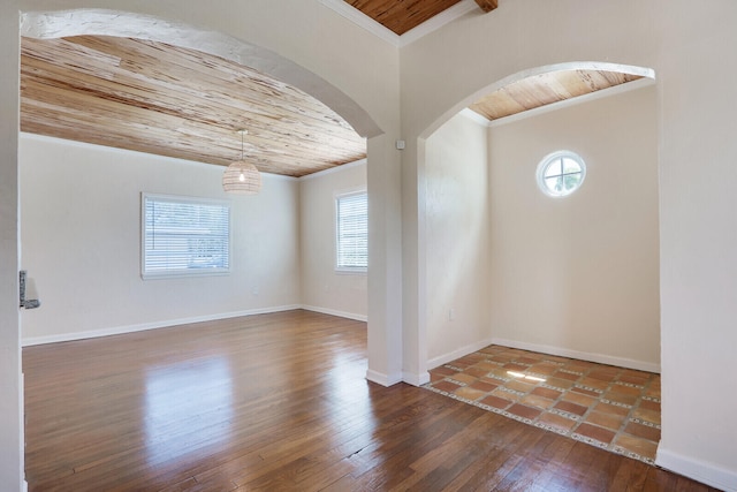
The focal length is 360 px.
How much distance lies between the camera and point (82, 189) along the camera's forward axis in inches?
201

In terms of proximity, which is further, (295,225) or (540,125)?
(295,225)

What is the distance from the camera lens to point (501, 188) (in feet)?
14.7

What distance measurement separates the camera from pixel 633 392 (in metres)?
2.99

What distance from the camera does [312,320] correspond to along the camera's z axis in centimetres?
626

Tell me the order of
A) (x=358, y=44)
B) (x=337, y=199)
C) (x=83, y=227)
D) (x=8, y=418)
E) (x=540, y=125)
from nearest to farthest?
(x=8, y=418) < (x=358, y=44) < (x=540, y=125) < (x=83, y=227) < (x=337, y=199)

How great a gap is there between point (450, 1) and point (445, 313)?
279 centimetres

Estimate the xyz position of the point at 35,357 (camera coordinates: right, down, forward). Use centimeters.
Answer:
(-383, 128, 414)

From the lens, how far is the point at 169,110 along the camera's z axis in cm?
391

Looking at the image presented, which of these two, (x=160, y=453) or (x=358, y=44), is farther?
(x=358, y=44)

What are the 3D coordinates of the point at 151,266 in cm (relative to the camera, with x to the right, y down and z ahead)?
(-344, 33, 571)

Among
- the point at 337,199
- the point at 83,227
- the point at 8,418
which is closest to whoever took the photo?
the point at 8,418

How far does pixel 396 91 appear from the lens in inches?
130

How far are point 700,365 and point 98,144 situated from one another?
6.81 metres

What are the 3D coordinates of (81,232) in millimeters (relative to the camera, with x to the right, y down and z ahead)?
(-4056, -195, 5090)

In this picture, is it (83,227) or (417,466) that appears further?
(83,227)

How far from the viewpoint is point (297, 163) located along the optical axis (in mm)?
6371

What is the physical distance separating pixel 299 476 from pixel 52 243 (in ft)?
16.6

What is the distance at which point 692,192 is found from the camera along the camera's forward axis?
186cm

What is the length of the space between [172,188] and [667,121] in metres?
6.27

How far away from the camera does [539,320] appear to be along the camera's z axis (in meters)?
4.18

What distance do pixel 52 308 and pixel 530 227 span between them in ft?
20.6

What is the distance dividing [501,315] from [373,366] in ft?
6.61
